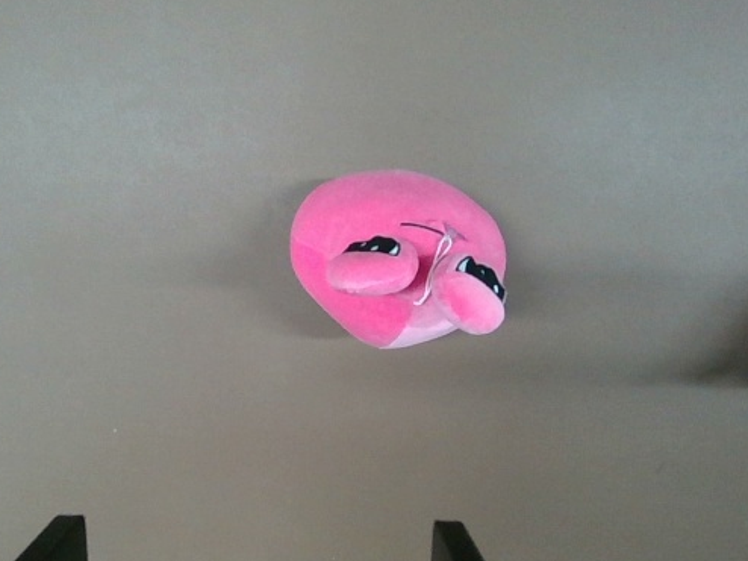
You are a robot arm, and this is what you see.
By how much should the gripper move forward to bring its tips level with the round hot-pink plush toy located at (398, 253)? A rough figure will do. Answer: Something like 24 cm.
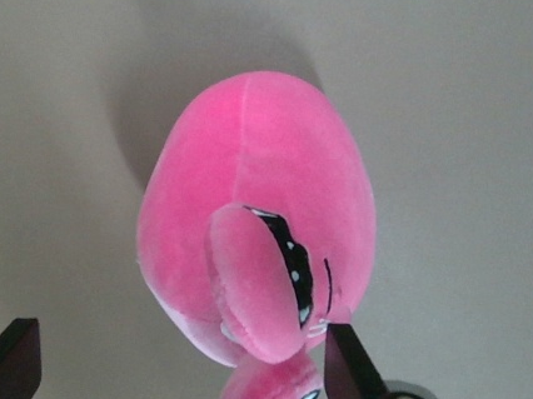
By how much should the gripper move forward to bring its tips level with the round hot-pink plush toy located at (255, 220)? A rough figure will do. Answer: Something like 3 cm.
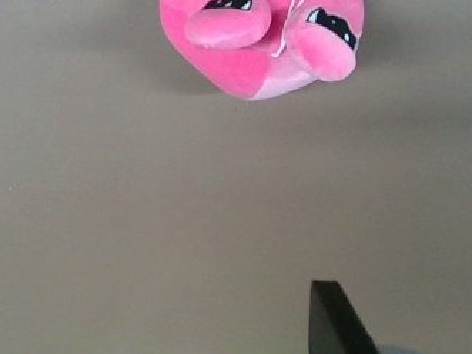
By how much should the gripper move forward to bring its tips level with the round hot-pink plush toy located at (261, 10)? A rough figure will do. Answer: Something like 24 cm.
